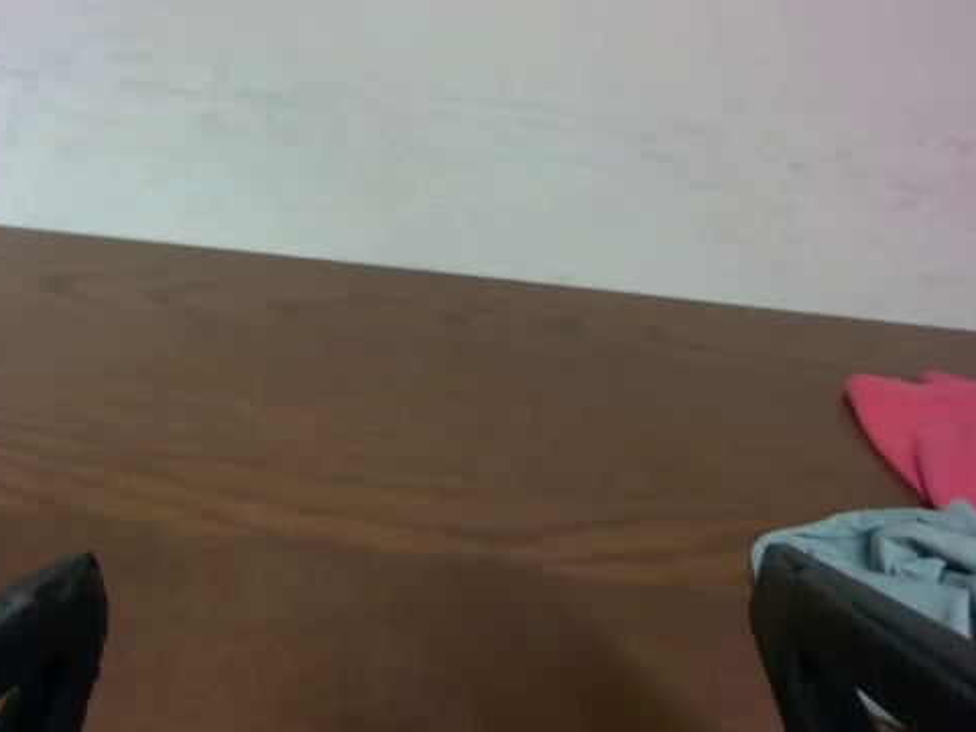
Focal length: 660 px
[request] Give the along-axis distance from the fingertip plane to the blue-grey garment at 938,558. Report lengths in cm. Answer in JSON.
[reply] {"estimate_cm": 16.2}
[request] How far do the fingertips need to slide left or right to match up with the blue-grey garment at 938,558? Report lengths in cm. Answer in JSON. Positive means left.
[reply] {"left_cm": -23.2}
